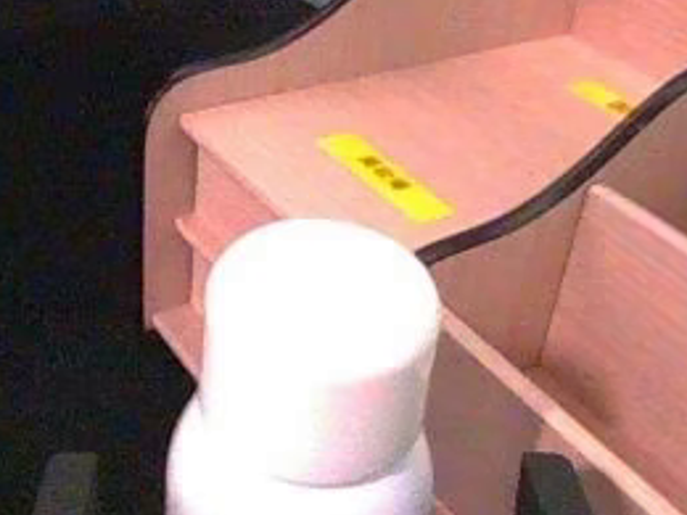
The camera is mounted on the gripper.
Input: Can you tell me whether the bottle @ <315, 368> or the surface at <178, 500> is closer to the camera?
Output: The bottle @ <315, 368>.
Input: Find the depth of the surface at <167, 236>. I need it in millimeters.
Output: 342 mm.
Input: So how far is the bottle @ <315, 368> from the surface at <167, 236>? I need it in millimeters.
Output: 205 mm.
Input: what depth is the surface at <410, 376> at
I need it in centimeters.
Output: 15.3 cm.
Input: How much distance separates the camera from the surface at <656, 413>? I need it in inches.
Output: 10.7 in.
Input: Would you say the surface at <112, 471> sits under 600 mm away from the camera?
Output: Yep.
